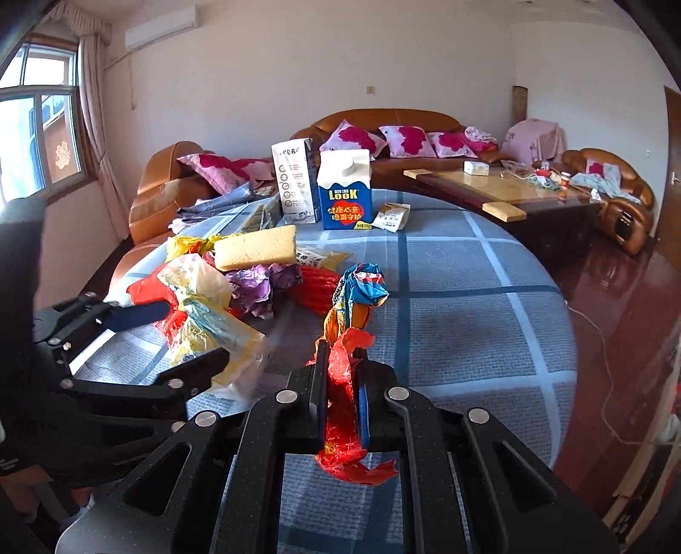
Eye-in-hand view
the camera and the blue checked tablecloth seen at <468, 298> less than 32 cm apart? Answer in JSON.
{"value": true}
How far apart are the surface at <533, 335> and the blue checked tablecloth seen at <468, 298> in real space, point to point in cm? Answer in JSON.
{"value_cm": 7.0}
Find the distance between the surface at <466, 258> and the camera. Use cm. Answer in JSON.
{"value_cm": 26.4}
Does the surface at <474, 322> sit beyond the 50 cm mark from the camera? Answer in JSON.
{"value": false}
